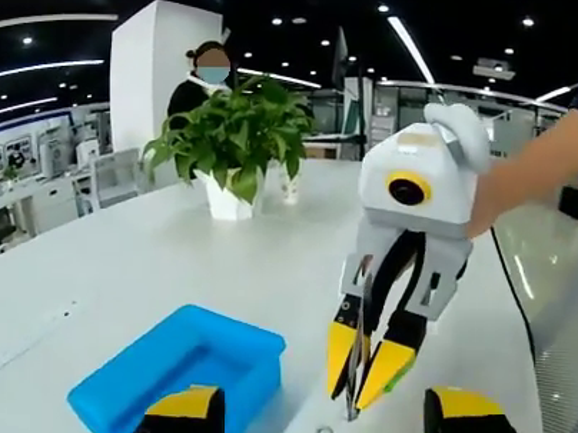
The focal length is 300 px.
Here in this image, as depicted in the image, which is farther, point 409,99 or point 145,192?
point 409,99

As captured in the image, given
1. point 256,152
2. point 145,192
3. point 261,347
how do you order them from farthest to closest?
point 145,192 > point 256,152 > point 261,347

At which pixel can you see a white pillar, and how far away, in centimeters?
(153, 63), 264.1 centimeters

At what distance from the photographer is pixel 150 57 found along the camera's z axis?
2618 mm

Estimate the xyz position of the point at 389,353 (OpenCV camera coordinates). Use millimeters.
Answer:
(58, 79, 154)

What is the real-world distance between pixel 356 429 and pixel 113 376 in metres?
0.21

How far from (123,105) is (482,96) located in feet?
19.16

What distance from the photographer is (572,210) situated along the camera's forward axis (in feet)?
10.41

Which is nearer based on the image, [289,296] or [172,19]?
[289,296]

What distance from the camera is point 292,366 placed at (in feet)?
0.88

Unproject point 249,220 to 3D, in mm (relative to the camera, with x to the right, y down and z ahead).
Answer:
(-94, 9, 719)

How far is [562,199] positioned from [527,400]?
5.14 metres

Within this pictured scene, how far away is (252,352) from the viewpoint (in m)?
0.26

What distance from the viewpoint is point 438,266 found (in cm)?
17.6

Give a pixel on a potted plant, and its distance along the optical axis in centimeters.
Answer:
(233, 139), 55.7 centimeters

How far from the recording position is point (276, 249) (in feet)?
1.80

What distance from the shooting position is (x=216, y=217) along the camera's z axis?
0.74 metres

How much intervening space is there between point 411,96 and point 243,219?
5621mm

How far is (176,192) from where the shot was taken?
3.684 feet
